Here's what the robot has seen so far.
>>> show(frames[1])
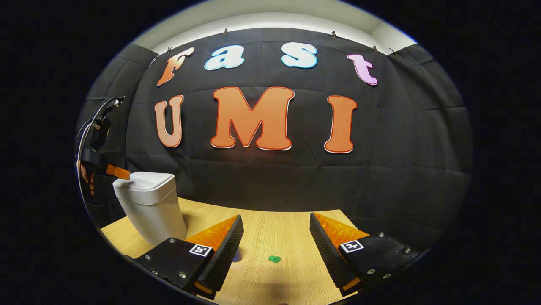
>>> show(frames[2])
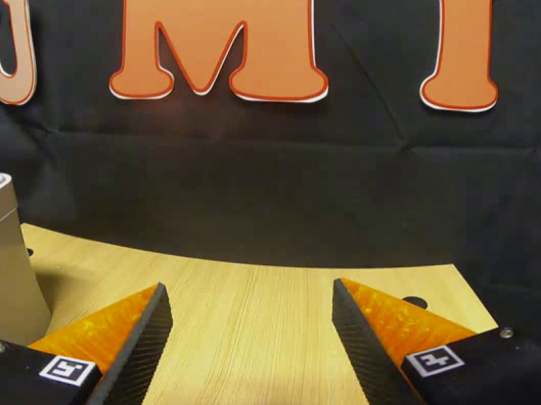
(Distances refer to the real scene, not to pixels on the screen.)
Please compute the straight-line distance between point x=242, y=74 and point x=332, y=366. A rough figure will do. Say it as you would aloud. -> Forty-nine centimetres
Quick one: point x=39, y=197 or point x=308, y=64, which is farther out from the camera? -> Point x=39, y=197
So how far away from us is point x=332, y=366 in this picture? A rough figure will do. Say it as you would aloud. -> Forty centimetres
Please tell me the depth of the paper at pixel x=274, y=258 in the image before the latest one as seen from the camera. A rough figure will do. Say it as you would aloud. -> Thirty-two centimetres
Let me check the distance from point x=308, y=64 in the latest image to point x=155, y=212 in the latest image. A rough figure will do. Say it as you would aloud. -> Forty centimetres
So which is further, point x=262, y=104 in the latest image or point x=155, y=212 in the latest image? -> Point x=155, y=212 in the latest image
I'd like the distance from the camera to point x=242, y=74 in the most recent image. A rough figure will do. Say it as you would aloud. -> Forty-three centimetres
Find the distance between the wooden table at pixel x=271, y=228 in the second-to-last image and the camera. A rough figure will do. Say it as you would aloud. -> Fifty centimetres
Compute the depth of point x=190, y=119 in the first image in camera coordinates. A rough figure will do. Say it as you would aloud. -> Fifty-four centimetres
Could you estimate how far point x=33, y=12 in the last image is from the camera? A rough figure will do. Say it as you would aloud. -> Thirty-nine centimetres
